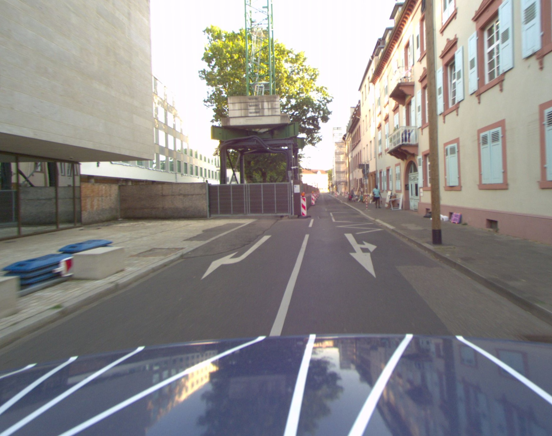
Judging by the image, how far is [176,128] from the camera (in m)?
44.2

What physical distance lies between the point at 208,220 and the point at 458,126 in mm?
13218

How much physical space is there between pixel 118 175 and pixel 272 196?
19809 mm

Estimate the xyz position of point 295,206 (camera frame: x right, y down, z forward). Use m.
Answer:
(1.25, -0.71, 16.15)

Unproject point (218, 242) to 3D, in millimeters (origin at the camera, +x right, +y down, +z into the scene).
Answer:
(-1802, 774, 9900)

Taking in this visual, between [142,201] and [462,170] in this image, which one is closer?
[462,170]

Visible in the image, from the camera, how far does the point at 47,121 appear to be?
28.6 feet

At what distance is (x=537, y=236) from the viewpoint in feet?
20.1

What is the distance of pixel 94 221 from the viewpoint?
15501 mm

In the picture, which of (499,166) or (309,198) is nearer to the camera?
(499,166)

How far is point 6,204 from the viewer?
17303mm

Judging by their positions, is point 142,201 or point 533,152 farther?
point 142,201

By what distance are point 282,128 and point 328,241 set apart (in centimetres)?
1438

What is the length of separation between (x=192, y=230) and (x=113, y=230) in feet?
12.2

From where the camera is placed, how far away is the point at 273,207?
16.5 metres

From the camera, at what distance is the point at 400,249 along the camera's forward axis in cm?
776

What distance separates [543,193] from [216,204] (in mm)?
14682

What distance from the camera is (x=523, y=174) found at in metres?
6.38

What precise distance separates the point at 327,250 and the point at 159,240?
238 inches

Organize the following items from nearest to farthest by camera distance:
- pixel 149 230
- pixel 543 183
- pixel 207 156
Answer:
pixel 543 183 < pixel 149 230 < pixel 207 156

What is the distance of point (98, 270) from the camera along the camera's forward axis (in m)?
5.70

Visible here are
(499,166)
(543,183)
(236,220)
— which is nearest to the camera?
(543,183)

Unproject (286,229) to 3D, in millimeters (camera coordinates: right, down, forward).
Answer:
(544, 482, 12346)
